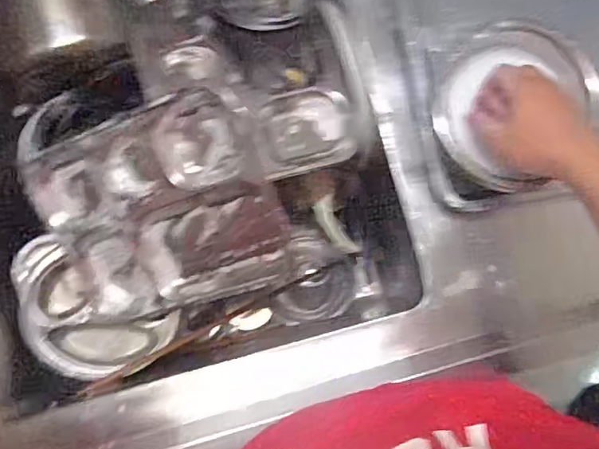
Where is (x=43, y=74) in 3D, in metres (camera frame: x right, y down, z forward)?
(-0.319, -0.187, 0.740)

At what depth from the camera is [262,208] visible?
0.66 meters

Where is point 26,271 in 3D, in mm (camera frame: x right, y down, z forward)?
(-344, 60, 737)

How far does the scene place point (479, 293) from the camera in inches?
26.38

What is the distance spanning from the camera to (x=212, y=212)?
678 mm

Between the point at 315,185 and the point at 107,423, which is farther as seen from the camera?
the point at 315,185

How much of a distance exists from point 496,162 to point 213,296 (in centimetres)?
36.5

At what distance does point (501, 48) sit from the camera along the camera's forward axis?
59.4 centimetres

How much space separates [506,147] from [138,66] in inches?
16.79

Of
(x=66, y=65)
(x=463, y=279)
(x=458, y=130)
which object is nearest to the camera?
(x=458, y=130)

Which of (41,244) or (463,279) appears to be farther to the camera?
(41,244)

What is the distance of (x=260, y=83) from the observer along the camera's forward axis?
749mm

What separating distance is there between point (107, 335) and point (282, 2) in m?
0.51

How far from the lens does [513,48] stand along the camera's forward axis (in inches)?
23.35

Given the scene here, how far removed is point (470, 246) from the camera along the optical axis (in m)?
0.67

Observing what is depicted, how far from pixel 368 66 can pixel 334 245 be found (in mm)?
254

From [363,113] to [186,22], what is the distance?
9.96 inches

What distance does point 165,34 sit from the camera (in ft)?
2.42

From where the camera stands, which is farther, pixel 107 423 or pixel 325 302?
pixel 325 302

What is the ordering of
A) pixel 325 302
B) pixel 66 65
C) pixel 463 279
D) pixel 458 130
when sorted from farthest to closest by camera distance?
1. pixel 325 302
2. pixel 66 65
3. pixel 463 279
4. pixel 458 130

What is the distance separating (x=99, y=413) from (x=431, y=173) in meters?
0.46

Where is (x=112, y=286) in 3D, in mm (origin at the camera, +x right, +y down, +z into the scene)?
(-240, 81, 746)

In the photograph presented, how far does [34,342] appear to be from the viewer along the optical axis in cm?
73.5
